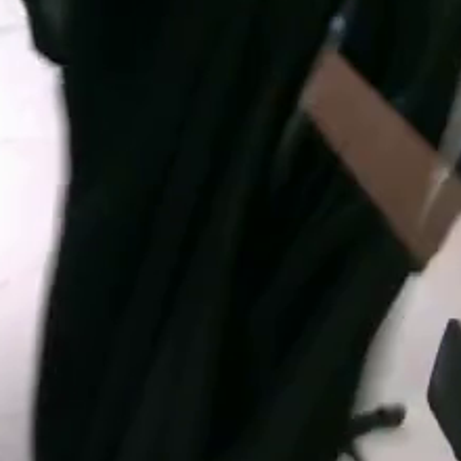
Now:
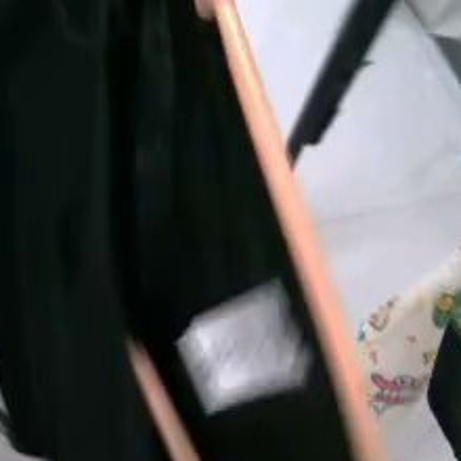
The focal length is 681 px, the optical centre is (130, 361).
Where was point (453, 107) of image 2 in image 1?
out of view
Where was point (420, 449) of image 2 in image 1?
out of view
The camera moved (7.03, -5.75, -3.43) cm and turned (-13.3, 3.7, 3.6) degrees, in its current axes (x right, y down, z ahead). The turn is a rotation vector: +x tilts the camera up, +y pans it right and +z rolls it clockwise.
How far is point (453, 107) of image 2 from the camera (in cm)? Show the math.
Same point in image 1: out of view, so can't triangulate
Depth ~ 156.9 cm
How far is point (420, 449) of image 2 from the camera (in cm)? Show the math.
Same point in image 1: out of view, so can't triangulate
Depth ~ 123.5 cm
